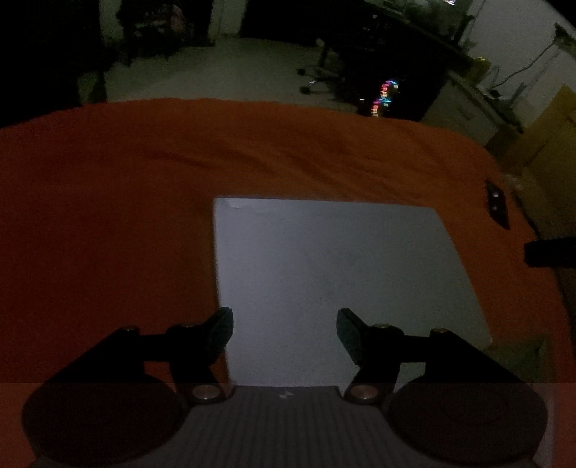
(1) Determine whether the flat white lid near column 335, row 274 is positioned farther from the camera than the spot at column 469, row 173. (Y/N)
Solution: N
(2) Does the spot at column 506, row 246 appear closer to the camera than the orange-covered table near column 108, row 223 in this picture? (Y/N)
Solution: N
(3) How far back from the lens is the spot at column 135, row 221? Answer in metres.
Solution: Around 0.295 m.
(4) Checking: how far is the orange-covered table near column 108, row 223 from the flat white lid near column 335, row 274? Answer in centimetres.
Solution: I get 27.9 cm.
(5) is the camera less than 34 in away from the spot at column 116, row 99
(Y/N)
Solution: N
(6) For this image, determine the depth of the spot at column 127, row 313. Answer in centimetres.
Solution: Somewhere near 23.9 cm.
